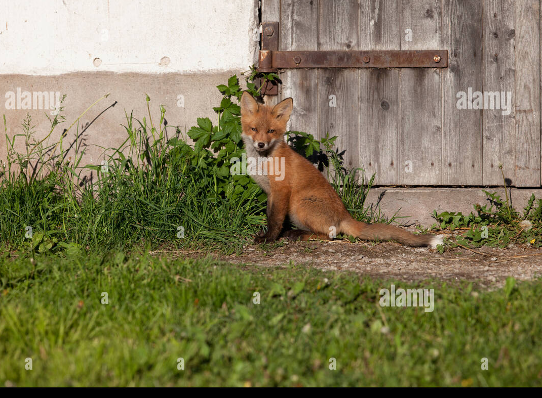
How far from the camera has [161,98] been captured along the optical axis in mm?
4650

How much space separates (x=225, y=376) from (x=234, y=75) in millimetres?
3167

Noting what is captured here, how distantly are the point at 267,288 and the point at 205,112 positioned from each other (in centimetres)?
236

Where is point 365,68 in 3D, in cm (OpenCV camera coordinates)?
(89, -122, 469)

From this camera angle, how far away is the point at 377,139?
15.6 ft

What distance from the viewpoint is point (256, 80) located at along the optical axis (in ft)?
15.5

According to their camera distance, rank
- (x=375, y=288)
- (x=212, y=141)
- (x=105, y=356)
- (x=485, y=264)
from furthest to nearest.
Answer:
(x=212, y=141)
(x=485, y=264)
(x=375, y=288)
(x=105, y=356)

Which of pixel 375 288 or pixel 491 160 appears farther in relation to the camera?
pixel 491 160

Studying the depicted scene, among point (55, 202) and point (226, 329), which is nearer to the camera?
point (226, 329)

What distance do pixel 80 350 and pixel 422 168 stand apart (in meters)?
3.64

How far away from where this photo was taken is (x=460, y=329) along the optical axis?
91.3 inches

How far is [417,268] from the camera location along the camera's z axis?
3.50 metres

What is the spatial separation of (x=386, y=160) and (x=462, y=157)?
70 centimetres

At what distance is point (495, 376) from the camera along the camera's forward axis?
1934 mm

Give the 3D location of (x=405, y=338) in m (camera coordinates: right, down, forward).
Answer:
(0.60, 0.62, 2.25)

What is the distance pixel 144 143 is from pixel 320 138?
167cm

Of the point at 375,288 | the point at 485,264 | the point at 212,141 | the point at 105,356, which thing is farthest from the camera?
the point at 212,141

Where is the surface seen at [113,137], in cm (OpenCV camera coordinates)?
(-149, -58, 471)

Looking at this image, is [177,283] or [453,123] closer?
[177,283]

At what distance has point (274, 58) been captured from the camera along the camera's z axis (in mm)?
4657

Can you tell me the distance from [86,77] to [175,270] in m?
2.49

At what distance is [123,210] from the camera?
153 inches

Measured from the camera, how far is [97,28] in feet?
15.1
